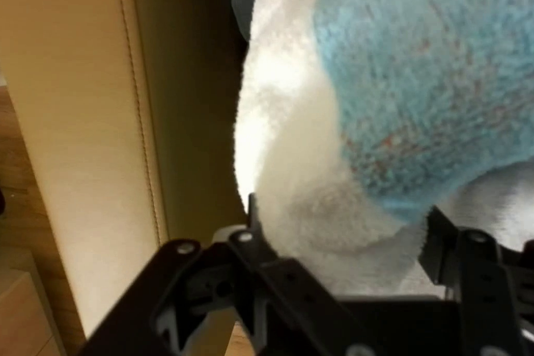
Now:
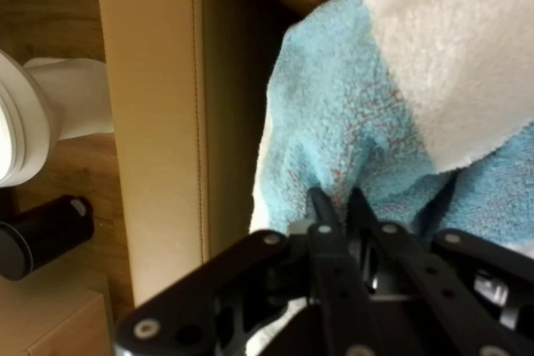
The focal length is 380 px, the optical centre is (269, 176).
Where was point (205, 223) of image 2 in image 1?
[154, 175]
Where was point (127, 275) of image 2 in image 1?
[55, 247]
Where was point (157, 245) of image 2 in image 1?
[91, 211]
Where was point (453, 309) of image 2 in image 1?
on the gripper
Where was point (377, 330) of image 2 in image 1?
on the gripper
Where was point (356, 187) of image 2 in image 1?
moved
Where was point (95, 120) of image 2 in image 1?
out of view
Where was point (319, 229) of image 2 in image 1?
on the gripper
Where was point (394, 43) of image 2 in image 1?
out of view
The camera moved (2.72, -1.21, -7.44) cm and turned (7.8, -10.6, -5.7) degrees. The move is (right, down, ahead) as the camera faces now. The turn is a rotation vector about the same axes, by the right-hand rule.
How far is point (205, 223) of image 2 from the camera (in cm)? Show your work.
In image 1: (154, 175)
Lens distortion: small
Without the rotation = (154, 175) rotated by (-7.8, 10.6, 5.7) degrees = (225, 218)
Disparity in x = 225 - 205 = 20 px
Pixels from centre = 225 - 269 = -44 px
Depth = (focal length · move right - pixels from centre · move ahead) / disparity = (380 · 2.72 - (-44) · (-7.44)) / 20 = (1033.6 - 327.36) / 20 = 706.24 / 20 = 35.3 cm
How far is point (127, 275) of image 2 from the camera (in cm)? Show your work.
In image 1: (55, 247)
Lens distortion: small
Without the rotation = (55, 247) rotated by (-7.8, 10.6, 5.7) degrees = (127, 277)
Disparity in y = 277 - 275 = 2 px, too small to triangulate
Depth by eye ≈ 146.0 cm
